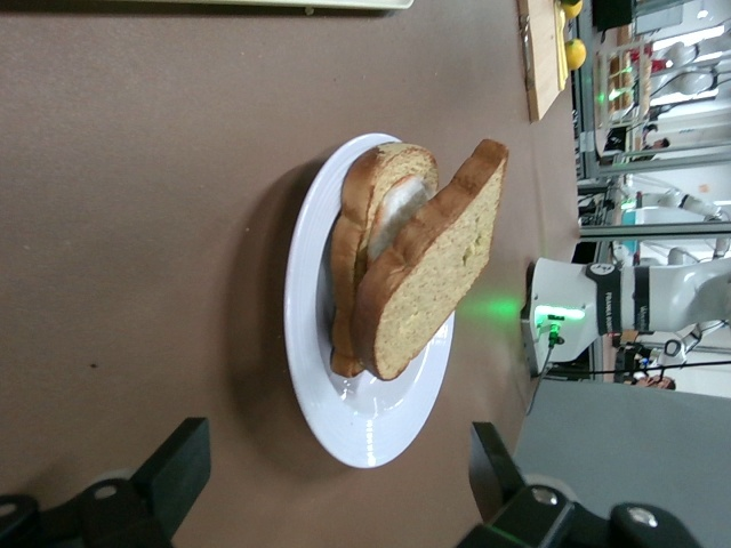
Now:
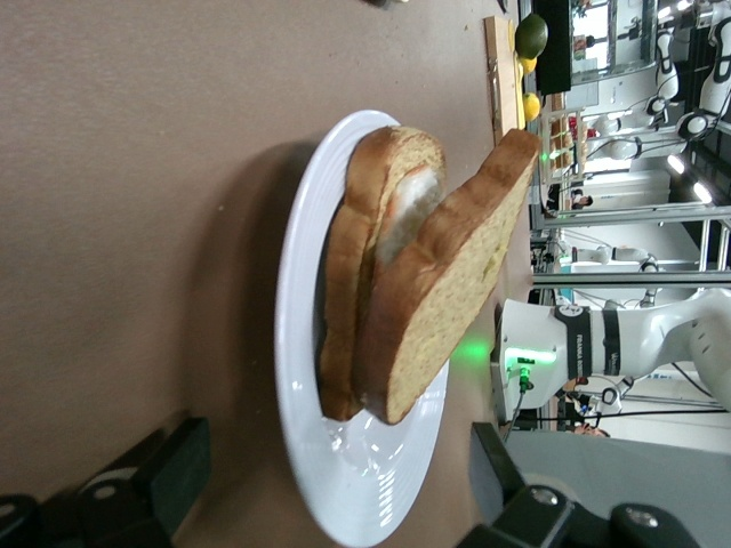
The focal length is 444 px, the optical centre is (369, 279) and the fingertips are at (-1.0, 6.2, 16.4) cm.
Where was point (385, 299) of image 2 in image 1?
[366, 293]
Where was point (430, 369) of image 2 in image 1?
[419, 337]
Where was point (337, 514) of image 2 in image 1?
[343, 445]
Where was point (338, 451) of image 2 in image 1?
[345, 400]
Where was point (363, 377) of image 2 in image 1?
[357, 347]
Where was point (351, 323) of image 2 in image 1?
[350, 306]
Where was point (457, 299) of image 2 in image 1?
[434, 285]
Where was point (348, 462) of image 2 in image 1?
[354, 408]
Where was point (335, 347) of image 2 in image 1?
[341, 323]
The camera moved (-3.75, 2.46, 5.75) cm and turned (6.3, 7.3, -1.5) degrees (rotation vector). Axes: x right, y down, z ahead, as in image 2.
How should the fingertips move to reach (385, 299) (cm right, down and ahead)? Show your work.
In image 1: (366, 293)
Lens distortion: small
Corrected for the turn = (366, 293) rotated by (-6.3, -7.3, 1.5) degrees = (308, 342)
Shift in x = 308 - 385 = -77 px
Pixels from centre = 308 - 369 = -61 px
Depth = (focal length * move right - pixels from centre * move ahead) / shift = (444 * (-3.75) - (-61) * 5.75) / (-77) = (-1665 - (-350.75)) / (-77) = -1314.25 / (-77) = 17.1 cm
Right of the camera = (x - centre x) * depth / focal length = (385 - 369) * 17.1 / 444 = 0.6 cm
Down from the camera = (y - centre y) * depth / focal length = (299 - 279) * 17.1 / 444 = 0.8 cm
From the fingertips = (right, down, depth) - fingertips = (0.6, 0.8, 17.1) - (-1.0, 6.2, 16.4) = (1.6, -5.4, 0.7) cm
Would the fingertips close on that exact spot? no
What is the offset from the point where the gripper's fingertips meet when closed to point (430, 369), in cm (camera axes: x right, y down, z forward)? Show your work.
In image 1: (419, 337)
Lens distortion: small
Corrected for the turn = (419, 337) rotated by (-6.3, -7.3, 1.5) degrees = (360, 388)
Shift in x = 360 - 430 = -70 px
Pixels from centre = 360 - 369 = -9 px
Depth = (focal length * move right - pixels from centre * move ahead) / shift = (444 * (-3.75) - (-9) * 5.75) / (-70) = (-1665 - (-51.75)) / (-70) = -1613.25 / (-70) = 23.0 cm
Right of the camera = (x - centre x) * depth / focal length = (430 - 369) * 23.0 / 444 = 3.2 cm
Down from the camera = (y - centre y) * depth / focal length = (369 - 279) * 23.0 / 444 = 4.7 cm
From the fingertips = (right, down, depth) - fingertips = (3.2, 4.7, 23.0) - (-1.0, 6.2, 16.4) = (4.2, -1.5, 6.6) cm
Would the fingertips close on that exact spot? no
